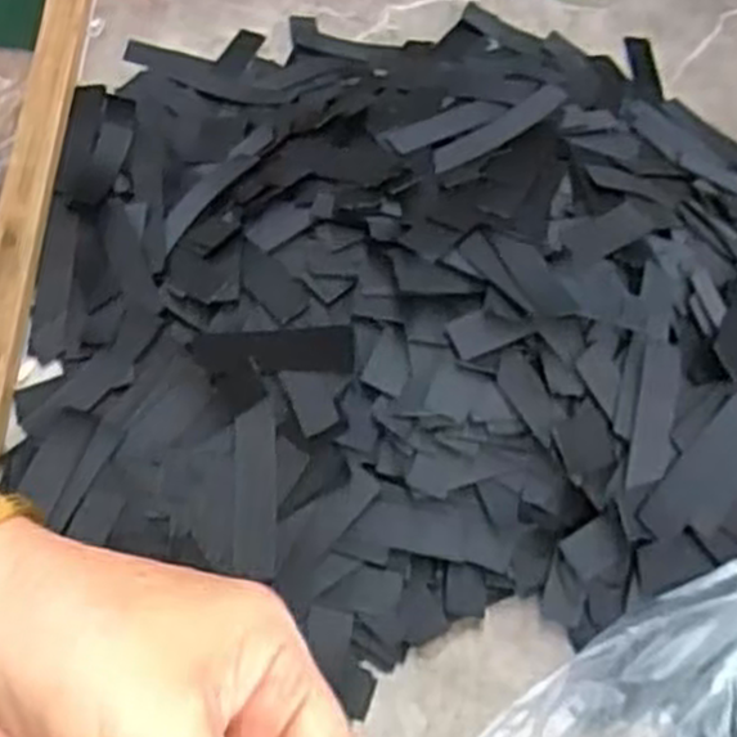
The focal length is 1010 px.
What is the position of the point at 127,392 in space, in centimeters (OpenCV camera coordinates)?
(-9.8, 0.9, 40.7)

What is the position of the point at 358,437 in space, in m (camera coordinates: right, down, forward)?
(-0.005, 0.025, 0.389)

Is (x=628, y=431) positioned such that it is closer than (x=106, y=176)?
Yes

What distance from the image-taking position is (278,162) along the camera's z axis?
43.8 cm

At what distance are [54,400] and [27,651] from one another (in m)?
0.18

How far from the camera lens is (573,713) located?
1.172 feet

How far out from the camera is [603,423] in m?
0.39

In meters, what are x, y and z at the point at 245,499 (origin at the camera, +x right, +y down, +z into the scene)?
(-0.048, 0.048, 0.392)

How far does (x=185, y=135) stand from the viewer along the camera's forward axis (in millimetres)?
475

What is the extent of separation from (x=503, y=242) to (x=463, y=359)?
0.157 ft

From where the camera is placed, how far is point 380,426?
1.263ft

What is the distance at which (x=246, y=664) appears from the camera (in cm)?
25.9

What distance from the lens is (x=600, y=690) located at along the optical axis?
0.36 meters

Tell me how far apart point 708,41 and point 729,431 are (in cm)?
27.9

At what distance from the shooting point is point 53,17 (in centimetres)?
47.8

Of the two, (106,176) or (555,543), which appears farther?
(106,176)

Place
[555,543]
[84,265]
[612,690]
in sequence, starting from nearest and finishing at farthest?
[612,690] → [555,543] → [84,265]

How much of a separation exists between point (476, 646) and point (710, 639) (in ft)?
0.26

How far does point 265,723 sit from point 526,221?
217 millimetres

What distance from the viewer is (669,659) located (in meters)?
0.36

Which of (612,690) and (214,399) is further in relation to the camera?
(214,399)

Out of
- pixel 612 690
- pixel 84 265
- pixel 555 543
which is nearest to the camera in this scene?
pixel 612 690

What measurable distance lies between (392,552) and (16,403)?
16.3 cm
